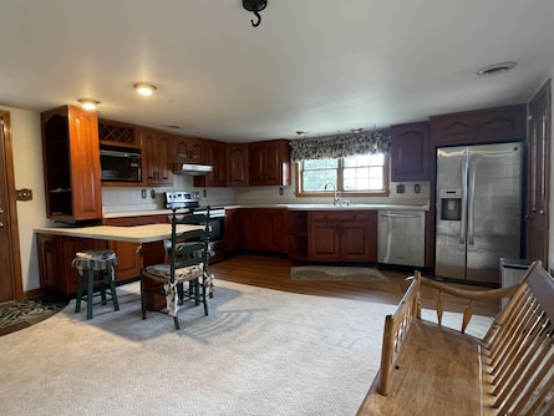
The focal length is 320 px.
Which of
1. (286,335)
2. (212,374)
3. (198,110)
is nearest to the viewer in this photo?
(212,374)

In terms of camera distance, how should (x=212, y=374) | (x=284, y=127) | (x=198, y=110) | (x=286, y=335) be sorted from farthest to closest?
(x=284, y=127), (x=198, y=110), (x=286, y=335), (x=212, y=374)

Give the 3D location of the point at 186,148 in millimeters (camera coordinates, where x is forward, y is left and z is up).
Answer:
(5299, 1542, 983)

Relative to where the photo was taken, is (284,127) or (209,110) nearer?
(209,110)

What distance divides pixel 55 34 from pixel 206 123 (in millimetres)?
2643

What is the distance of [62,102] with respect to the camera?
327 cm

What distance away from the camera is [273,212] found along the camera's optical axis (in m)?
5.77

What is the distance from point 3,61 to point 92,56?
26.9 inches

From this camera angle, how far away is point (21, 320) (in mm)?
2866

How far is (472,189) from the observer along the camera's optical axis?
13.5 feet

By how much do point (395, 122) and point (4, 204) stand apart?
16.4 feet

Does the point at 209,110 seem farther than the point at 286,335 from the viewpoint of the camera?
Yes

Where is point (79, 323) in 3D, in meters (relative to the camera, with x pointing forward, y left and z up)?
(2.83, 1.84, -1.06)

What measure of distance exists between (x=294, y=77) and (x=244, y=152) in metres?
3.51

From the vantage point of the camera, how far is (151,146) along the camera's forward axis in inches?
185

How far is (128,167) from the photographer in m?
4.38

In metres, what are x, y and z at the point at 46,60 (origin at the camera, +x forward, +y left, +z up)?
(2.19, 1.66, 1.06)

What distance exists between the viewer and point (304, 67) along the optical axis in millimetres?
2603

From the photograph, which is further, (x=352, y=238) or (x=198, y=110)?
(x=352, y=238)

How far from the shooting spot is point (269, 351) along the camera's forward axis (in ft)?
7.89

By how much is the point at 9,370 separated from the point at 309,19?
294cm

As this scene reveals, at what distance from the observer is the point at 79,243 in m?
3.48

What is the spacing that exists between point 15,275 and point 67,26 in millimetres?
2996
